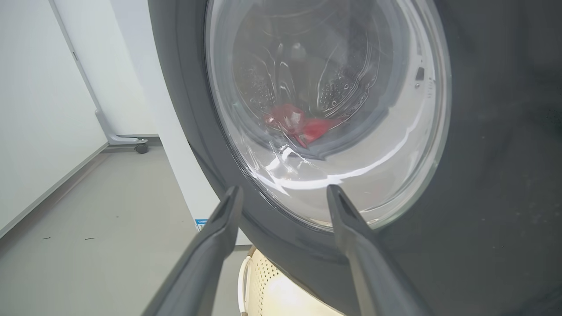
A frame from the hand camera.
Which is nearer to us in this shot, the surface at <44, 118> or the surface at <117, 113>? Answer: The surface at <44, 118>.
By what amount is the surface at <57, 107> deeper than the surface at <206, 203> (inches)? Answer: About 13.0 in.
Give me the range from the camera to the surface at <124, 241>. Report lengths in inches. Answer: About 24.1 in.
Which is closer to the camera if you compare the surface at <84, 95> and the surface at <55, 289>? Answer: The surface at <55, 289>.
